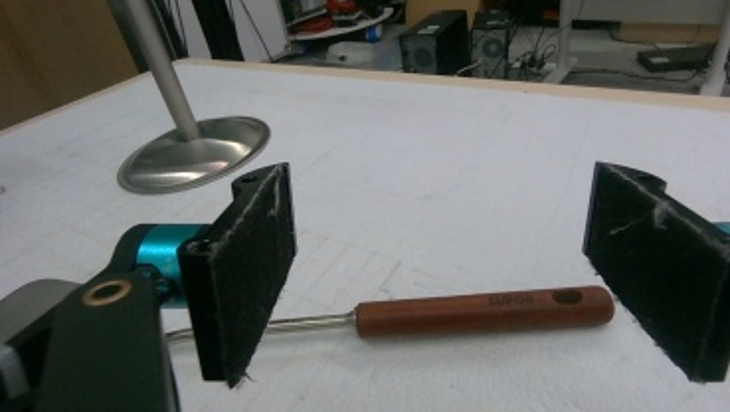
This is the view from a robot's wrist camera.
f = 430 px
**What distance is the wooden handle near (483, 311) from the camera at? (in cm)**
20.5 cm

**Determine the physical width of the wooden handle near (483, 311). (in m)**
0.018 m

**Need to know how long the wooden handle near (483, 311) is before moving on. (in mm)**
121 mm

